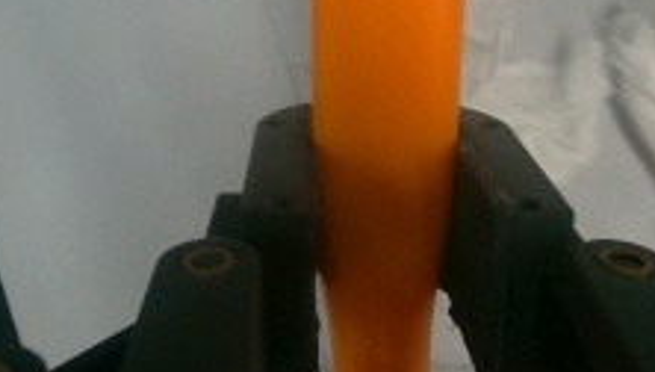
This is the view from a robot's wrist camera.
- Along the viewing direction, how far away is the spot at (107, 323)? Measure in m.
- The spot at (107, 323) sits about 0.188 metres away.
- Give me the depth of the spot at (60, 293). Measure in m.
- Around 0.191 metres.
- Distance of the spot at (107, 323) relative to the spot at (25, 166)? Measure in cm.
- 5.3 centimetres or so.
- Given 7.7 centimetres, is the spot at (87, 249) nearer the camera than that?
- No.
